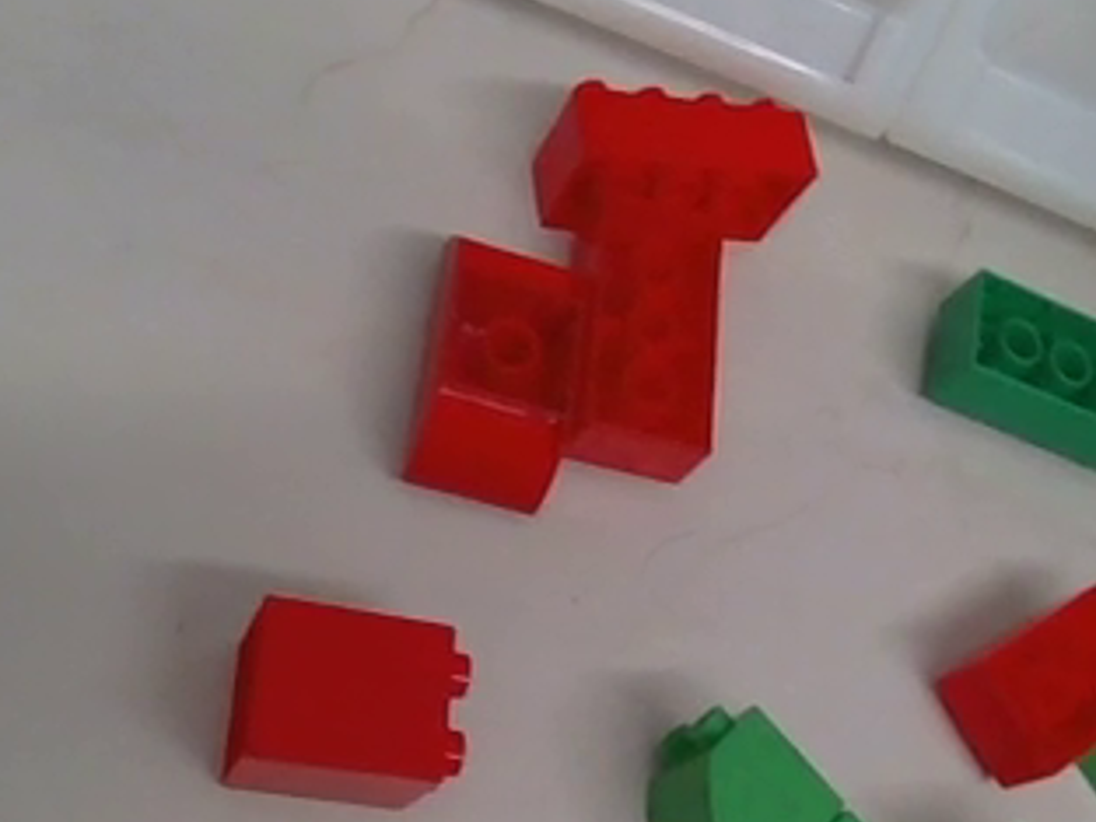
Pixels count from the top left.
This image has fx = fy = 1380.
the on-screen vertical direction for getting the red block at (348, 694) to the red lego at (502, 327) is up
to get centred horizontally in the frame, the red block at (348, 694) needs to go right.
